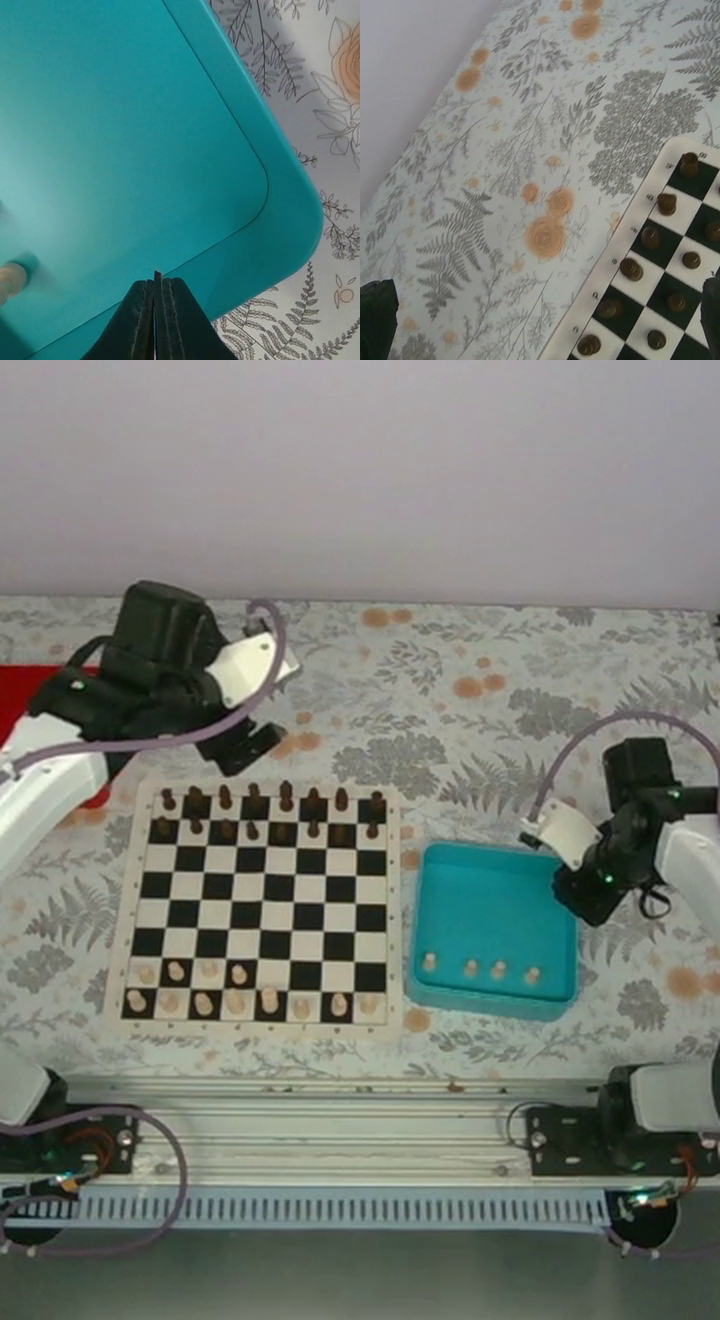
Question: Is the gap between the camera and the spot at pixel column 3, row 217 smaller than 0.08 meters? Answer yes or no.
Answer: no

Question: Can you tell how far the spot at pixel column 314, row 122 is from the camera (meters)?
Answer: Maybe 0.157 meters.

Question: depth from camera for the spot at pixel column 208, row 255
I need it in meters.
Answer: Depth: 0.158 meters.

